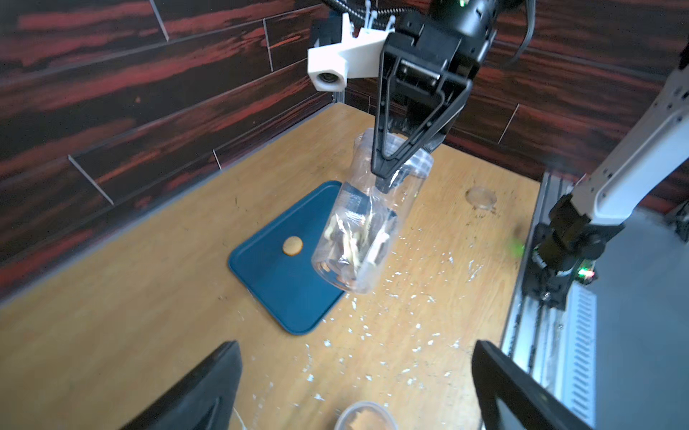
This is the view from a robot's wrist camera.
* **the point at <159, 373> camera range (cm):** 34.7
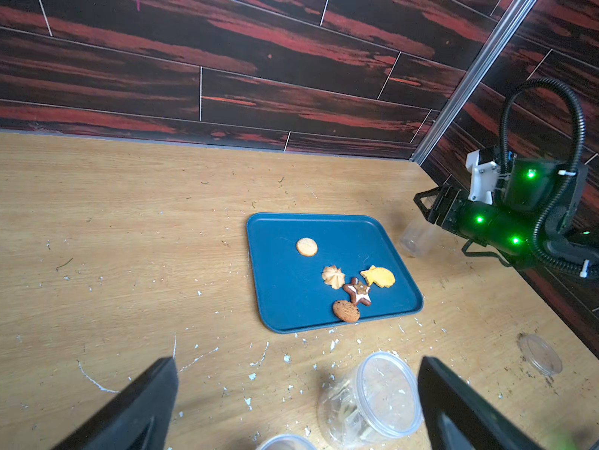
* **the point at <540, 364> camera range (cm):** 45.0
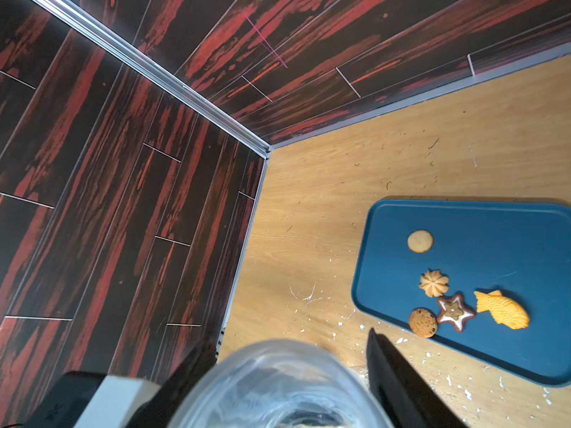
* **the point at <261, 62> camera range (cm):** 57.2
